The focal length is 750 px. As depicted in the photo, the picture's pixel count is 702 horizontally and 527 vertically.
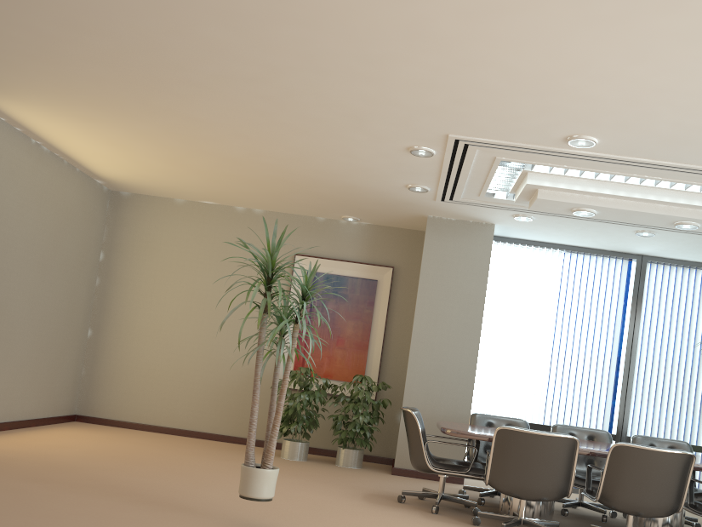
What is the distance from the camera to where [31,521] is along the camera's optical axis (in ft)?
14.1

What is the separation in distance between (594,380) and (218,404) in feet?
15.7

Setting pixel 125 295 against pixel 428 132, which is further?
pixel 125 295

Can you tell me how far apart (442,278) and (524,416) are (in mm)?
2121

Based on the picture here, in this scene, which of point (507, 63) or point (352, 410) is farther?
point (352, 410)

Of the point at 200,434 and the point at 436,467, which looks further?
the point at 200,434

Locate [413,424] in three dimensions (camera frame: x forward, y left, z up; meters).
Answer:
(6.44, -0.55, -1.40)

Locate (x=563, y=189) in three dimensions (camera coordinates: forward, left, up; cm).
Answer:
(660, -187, 65)

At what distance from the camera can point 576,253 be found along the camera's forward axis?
31.0 ft

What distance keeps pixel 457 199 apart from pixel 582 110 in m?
2.85

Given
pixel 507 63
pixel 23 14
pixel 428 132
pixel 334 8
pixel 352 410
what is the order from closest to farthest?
pixel 334 8 < pixel 507 63 < pixel 23 14 < pixel 428 132 < pixel 352 410

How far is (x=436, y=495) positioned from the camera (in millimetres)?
6570

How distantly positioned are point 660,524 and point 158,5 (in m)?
5.58

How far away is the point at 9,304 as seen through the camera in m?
7.89

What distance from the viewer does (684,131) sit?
515 cm

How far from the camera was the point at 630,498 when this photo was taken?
545cm

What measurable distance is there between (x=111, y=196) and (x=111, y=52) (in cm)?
502

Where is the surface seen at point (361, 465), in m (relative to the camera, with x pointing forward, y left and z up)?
(8.64, -0.12, -2.37)

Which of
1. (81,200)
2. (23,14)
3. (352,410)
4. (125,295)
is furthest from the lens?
(125,295)

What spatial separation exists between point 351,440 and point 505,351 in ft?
7.54

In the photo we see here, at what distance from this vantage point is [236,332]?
9.73 meters

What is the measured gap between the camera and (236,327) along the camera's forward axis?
9.74m

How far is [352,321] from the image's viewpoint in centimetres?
962
